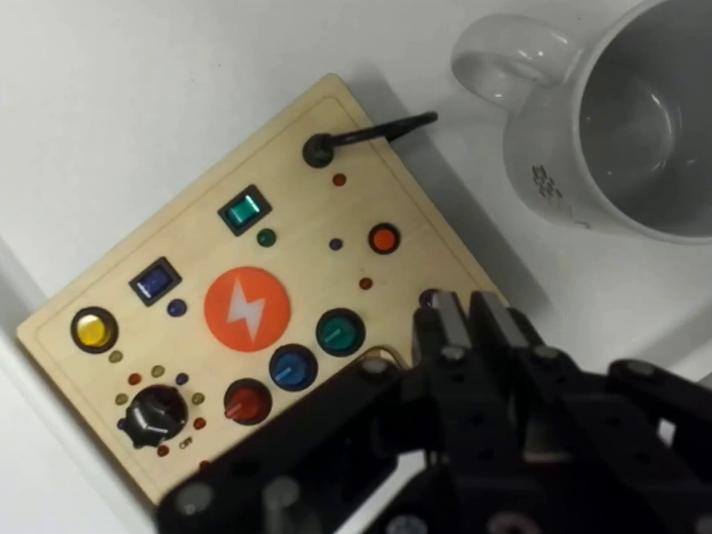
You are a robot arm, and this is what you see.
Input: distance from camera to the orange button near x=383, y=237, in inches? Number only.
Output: 9.6
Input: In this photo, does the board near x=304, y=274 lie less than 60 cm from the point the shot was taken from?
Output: yes
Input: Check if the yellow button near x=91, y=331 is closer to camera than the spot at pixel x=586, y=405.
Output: no
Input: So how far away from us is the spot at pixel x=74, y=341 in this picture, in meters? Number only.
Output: 0.260
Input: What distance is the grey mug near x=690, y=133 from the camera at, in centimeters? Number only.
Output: 23.6
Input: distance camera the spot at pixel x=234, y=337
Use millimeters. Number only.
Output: 256
